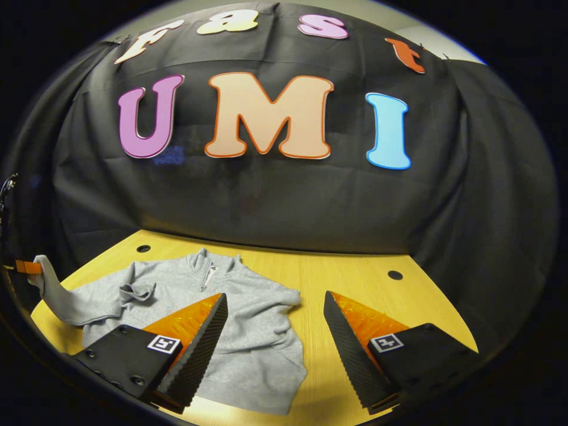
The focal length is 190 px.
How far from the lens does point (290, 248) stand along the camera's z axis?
648 mm

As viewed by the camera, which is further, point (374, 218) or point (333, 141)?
point (374, 218)

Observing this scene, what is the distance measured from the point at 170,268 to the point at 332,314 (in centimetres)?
49.9

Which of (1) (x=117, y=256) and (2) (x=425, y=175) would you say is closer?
(1) (x=117, y=256)

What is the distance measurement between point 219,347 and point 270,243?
43.3 centimetres

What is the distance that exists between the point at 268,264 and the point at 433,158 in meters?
0.73

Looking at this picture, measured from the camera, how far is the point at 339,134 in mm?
508

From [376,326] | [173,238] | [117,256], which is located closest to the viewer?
[376,326]

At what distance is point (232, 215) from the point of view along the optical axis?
602mm

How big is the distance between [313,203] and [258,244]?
249mm

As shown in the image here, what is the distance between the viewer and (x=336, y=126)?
1.641ft

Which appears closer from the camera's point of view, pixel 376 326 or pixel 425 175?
pixel 376 326

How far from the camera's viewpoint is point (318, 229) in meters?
0.61

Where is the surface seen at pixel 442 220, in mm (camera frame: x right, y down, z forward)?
(660, 31, 588)

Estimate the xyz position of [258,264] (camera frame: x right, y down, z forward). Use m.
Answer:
(-0.079, 0.181, 0.562)

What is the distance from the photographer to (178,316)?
0.09 m

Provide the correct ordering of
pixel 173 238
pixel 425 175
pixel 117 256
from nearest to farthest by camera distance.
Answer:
1. pixel 117 256
2. pixel 425 175
3. pixel 173 238

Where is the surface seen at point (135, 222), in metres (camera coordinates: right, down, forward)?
(-0.621, 0.039, 0.621)

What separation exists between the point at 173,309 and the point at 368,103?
2.727ft

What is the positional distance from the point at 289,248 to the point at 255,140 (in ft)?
1.37

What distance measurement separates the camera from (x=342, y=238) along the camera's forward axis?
2.035 ft

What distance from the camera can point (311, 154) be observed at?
0.53 m

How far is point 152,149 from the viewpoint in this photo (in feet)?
1.58
